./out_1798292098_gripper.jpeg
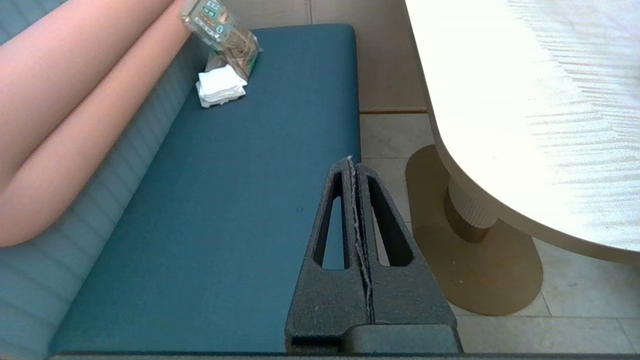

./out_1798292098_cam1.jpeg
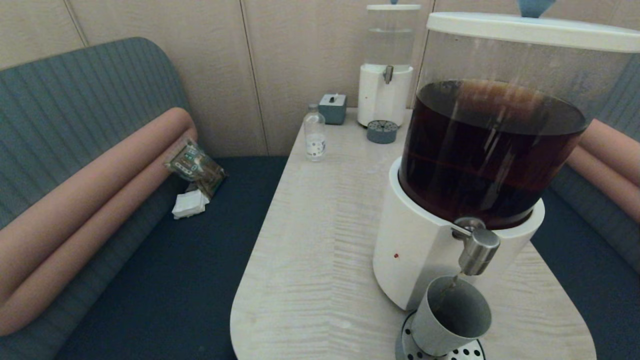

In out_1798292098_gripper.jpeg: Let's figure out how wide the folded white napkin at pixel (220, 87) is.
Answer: 14.6cm
